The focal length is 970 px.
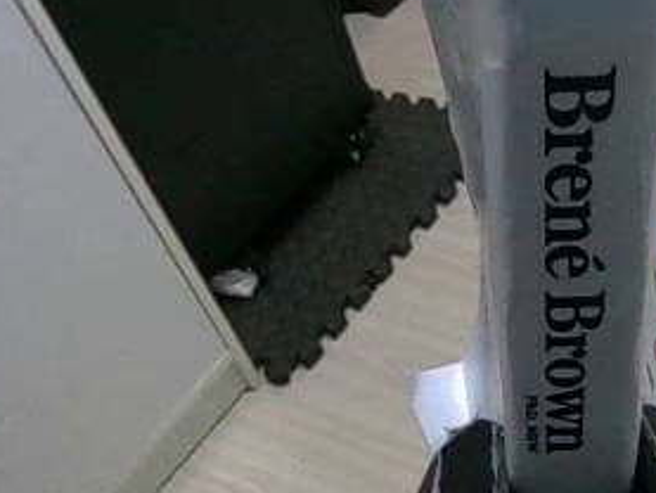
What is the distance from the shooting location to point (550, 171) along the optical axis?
0.211 ft

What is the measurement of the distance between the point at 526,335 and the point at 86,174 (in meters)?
0.976

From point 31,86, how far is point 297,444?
47.0cm

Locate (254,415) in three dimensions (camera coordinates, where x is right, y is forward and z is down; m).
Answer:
(-0.085, 1.191, 0.205)

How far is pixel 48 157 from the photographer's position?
98.3 centimetres

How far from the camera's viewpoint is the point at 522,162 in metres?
0.064

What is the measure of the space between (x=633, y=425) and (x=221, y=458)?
3.650ft

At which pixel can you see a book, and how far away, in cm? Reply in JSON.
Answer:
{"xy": [564, 136], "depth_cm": 6.3}

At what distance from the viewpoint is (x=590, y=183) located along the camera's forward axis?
0.064 metres

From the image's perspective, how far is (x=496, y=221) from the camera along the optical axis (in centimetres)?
6.8

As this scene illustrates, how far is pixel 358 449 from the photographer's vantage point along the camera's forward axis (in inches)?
43.28

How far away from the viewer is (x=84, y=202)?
1.017 meters

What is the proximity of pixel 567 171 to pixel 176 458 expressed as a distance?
1.147 metres

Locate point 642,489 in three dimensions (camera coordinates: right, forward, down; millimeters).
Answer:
(29, 86, 22)

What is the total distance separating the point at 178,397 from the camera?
1162 millimetres

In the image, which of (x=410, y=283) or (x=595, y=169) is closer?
(x=595, y=169)

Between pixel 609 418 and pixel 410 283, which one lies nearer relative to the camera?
pixel 609 418
